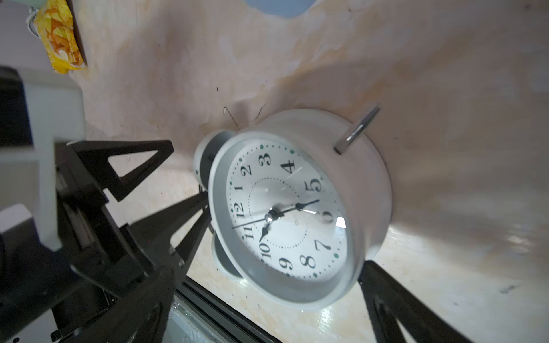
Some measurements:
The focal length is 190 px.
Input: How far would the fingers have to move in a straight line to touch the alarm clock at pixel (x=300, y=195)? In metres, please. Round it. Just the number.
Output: 0.04
